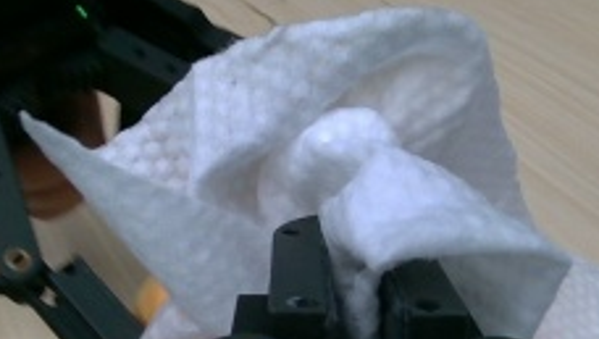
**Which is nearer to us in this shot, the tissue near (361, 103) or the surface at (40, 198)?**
The tissue near (361, 103).

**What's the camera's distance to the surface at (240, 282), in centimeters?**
10.3 centimeters.

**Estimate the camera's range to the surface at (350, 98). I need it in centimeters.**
10.5 centimeters.

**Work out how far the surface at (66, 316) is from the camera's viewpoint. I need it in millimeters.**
132 millimeters.

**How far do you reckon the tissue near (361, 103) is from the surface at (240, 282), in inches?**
1.5 inches.

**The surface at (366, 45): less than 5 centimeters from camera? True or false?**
False.

